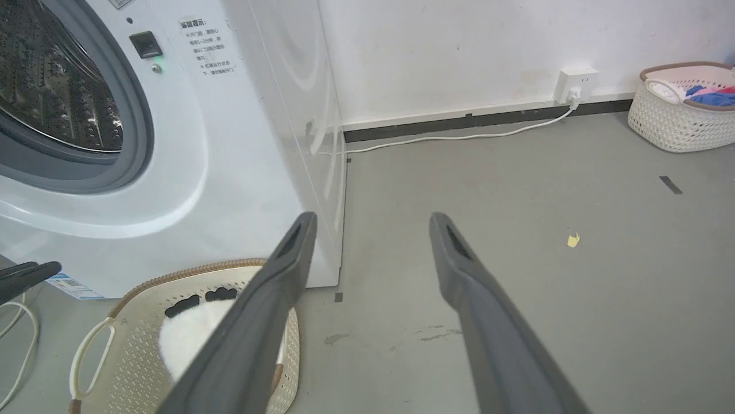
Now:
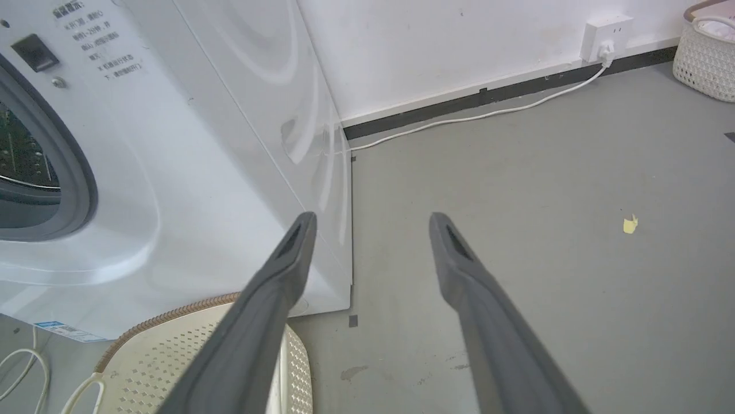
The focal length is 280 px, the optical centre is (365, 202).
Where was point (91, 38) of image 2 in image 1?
[203, 45]
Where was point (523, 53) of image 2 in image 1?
[505, 88]
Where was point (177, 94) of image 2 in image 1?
[253, 93]
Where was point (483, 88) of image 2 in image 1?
[469, 114]
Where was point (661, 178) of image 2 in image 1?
[603, 206]
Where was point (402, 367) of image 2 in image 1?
[378, 337]
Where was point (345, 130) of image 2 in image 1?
[345, 133]
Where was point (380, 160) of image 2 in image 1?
[374, 164]
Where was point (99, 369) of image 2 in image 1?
[112, 315]
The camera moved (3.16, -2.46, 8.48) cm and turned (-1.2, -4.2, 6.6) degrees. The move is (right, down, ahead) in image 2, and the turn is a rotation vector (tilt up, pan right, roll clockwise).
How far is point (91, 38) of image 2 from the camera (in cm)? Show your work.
Same point in image 1: (203, 45)
Lens distortion: too large to triangulate
Estimated depth: about 16.8 cm
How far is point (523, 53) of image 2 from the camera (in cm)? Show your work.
Same point in image 1: (505, 88)
Lens distortion: small
Without the rotation = (505, 88) rotated by (1.2, 4.2, -6.6) degrees = (518, 59)
Parallax in y = 59 - 53 = 6 px, too small to triangulate
Estimated depth: about 69.0 cm
